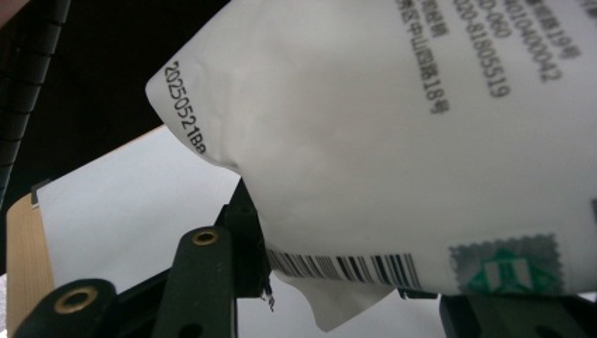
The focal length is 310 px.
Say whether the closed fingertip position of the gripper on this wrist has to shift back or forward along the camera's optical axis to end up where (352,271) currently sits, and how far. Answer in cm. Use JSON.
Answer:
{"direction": "back", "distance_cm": 4.5}

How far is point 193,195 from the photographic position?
26.2cm

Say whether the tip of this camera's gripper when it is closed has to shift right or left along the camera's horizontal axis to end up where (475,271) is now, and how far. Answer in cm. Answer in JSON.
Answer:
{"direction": "right", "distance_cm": 2.4}

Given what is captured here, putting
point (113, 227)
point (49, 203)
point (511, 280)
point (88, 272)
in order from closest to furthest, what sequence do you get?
point (511, 280), point (88, 272), point (113, 227), point (49, 203)

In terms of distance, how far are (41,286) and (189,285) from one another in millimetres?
232

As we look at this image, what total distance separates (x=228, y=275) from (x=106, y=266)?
0.20 meters

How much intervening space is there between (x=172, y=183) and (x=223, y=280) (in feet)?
0.79

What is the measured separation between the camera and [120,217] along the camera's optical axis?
0.26m

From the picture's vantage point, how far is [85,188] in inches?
12.05

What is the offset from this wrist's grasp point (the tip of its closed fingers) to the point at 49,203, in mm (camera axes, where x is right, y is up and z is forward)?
(-252, -28, 185)

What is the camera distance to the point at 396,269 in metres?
0.06

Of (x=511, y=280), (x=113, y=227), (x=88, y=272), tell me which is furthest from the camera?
(x=113, y=227)

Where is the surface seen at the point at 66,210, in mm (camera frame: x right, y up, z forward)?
(-215, -39, 282)

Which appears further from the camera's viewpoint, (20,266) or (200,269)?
(20,266)

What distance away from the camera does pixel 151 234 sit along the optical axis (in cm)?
23.5

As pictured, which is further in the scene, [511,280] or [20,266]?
[20,266]

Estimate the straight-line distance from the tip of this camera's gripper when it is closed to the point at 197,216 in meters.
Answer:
0.16

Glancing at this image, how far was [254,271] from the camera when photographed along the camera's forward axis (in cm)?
8.4

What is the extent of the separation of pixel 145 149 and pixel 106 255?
14.6 cm

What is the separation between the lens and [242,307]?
0.570ft

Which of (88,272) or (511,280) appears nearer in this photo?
(511,280)

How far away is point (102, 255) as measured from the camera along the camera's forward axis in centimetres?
22.8

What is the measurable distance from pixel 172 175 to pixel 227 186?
2.62 inches

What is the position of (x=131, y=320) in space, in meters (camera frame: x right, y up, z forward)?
(-0.036, -0.033, 0.066)

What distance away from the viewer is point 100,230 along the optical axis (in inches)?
9.85

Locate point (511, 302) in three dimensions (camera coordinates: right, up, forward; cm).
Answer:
(3.9, -2.4, 5.5)

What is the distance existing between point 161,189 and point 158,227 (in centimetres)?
4.9
